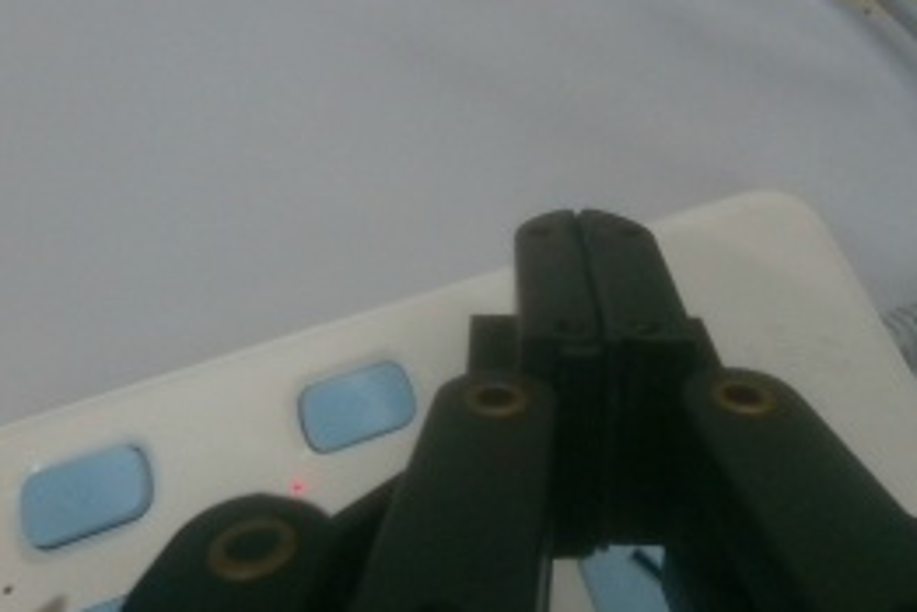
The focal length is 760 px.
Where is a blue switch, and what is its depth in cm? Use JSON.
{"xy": [85, 494], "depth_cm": 11.4}
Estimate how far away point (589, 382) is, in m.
0.079
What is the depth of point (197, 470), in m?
0.118
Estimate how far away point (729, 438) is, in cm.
6.6
